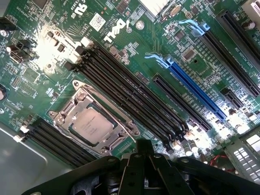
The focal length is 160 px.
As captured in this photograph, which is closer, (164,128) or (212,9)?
(212,9)

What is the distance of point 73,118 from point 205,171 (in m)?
0.15

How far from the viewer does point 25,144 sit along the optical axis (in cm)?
21.8

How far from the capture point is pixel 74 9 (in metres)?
0.15

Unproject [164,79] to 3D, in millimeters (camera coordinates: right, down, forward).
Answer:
(37, -22, 172)

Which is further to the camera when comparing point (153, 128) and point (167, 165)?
point (153, 128)

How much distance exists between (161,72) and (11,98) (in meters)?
0.18

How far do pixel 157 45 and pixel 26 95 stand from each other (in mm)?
164

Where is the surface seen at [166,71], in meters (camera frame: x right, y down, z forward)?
(0.039, -0.029, 0.168)

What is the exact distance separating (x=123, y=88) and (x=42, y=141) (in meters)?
0.14

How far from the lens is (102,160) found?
0.334 feet

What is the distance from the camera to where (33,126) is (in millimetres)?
188

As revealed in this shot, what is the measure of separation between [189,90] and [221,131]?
69mm

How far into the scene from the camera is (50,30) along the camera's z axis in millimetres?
160

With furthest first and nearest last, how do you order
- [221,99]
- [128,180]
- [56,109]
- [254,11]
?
[56,109] → [221,99] → [254,11] → [128,180]

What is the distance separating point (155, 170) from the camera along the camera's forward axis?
9.2cm

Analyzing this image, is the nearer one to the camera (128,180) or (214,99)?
(128,180)

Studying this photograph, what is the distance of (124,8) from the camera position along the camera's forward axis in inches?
5.77

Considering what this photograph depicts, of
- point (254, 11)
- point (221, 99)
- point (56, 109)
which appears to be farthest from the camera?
point (56, 109)

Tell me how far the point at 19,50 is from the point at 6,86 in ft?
0.18

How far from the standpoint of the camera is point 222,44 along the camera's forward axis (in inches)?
5.75

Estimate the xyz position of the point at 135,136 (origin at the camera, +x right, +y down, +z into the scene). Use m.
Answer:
(0.008, 0.047, 0.204)

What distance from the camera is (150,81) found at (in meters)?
0.17
